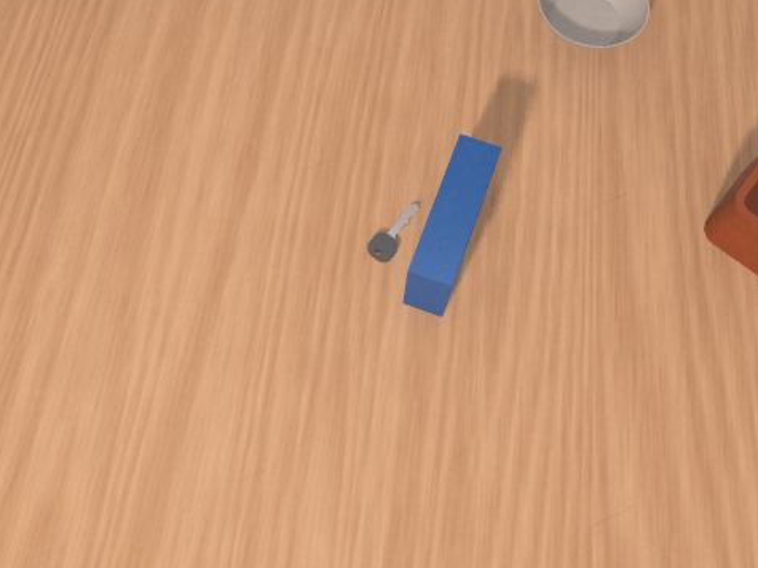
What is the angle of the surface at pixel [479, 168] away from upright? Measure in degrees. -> 90
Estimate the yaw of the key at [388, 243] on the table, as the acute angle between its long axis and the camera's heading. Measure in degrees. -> 36
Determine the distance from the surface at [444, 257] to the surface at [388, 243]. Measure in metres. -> 0.074
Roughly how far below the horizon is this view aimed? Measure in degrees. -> 71
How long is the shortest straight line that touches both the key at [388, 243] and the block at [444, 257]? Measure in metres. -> 0.013
